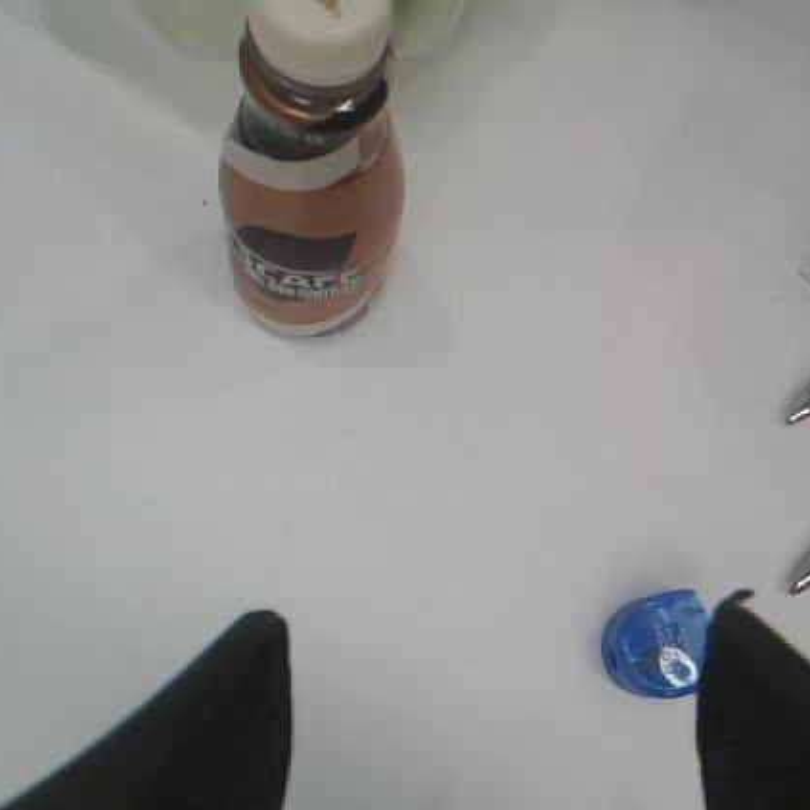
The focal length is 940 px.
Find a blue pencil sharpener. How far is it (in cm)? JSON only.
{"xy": [655, 640], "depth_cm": 34.0}
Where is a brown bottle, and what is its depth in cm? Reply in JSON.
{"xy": [311, 167], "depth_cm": 25.1}
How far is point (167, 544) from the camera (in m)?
0.332
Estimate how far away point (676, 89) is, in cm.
41.7
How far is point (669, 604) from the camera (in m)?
0.347
